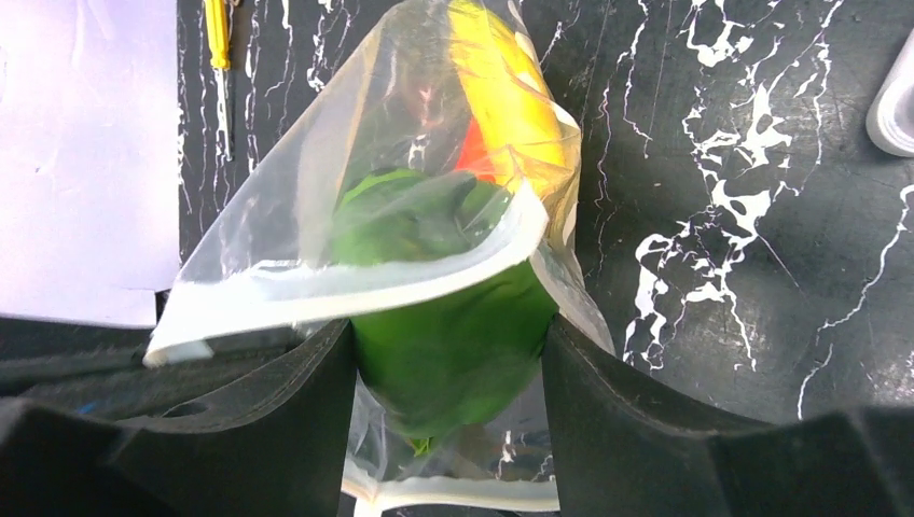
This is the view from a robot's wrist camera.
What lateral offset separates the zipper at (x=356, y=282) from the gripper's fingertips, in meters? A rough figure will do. 0.02 m left.
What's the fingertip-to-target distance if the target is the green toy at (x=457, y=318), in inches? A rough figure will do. 1 in.
